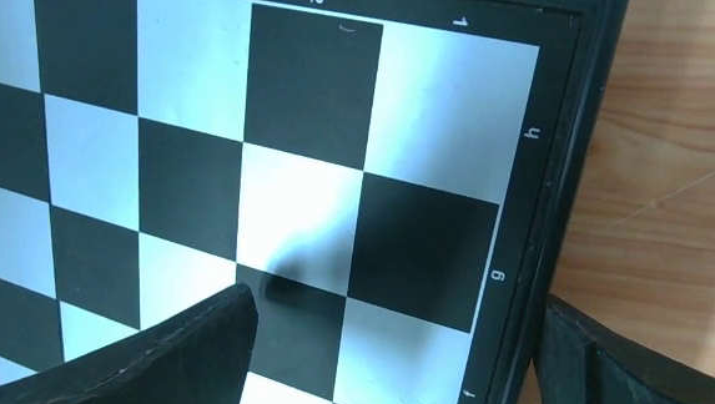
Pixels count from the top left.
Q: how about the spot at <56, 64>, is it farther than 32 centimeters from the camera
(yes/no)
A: no
